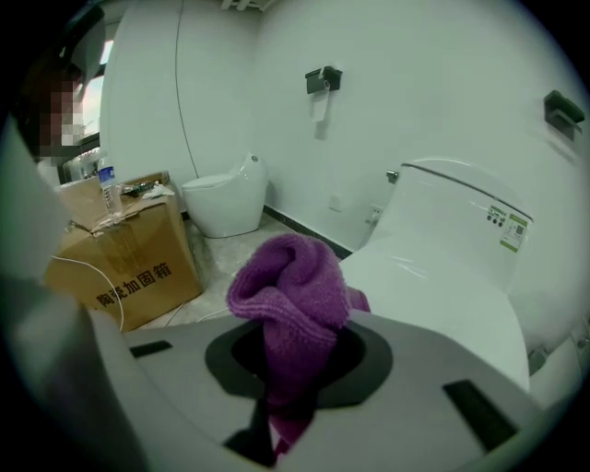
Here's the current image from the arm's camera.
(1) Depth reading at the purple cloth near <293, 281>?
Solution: The depth is 7.6 centimeters.
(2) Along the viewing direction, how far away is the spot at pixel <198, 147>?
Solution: The camera is 106.2 centimeters from the spot at pixel <198, 147>.
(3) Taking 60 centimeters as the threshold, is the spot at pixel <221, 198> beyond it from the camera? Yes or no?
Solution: yes
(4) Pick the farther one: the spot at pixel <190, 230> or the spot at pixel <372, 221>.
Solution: I'd go with the spot at pixel <190, 230>.
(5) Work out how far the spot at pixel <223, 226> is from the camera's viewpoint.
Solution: 97.2 centimeters.
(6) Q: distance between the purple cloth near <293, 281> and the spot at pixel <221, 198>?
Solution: Around 97.6 centimeters.
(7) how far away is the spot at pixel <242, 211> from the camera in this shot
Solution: That's 98.5 centimeters.
